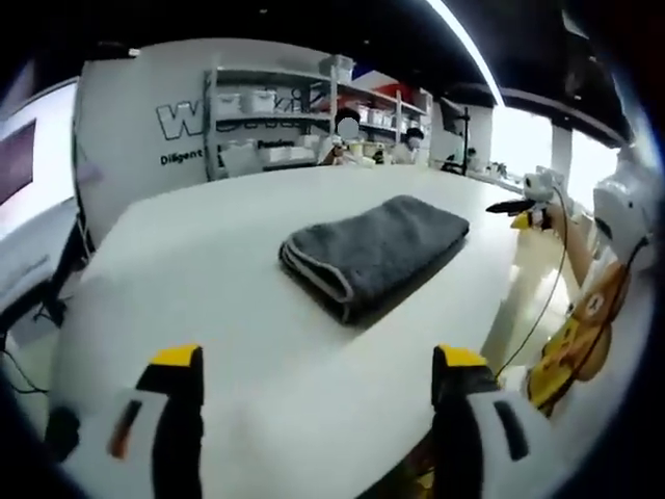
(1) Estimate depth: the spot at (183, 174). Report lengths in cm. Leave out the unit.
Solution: 209.4
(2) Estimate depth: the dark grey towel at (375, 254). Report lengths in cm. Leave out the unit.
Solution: 27.0
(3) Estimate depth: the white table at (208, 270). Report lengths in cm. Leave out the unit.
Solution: 28.7
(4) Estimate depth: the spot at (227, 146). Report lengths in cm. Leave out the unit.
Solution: 201.9
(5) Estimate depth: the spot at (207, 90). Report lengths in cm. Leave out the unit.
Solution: 177.5
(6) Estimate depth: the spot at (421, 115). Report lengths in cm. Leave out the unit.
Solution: 403.5
